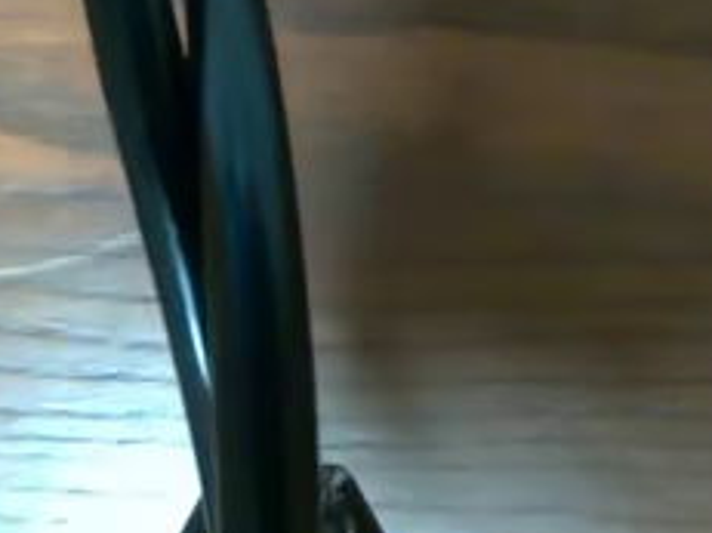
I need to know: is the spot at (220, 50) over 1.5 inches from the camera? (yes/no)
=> Yes
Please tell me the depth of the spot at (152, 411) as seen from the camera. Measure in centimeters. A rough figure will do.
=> Looks like 13 centimeters.
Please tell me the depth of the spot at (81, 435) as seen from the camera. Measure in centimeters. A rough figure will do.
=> Estimated at 13 centimeters.
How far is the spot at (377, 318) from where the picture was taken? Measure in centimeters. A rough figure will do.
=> Depth: 13 centimeters.
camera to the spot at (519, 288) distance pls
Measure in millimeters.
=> I'd estimate 126 millimeters.
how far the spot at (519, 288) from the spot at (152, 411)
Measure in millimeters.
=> It's about 50 millimeters.
